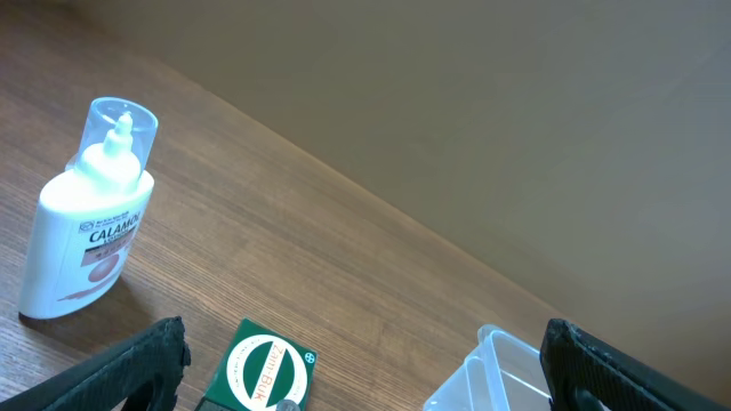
L/R offset to the green box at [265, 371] from the tips? Tell me briefly.
6.5 cm left, more or less.
Teleop check — nudging the hand 21 cm forward, would it still be short of the white calamine bottle? Answer yes or no.
No
How far must the fingertips go to be at the container at [496, 383]? Tell me briefly.
My estimate: 19.0 cm.
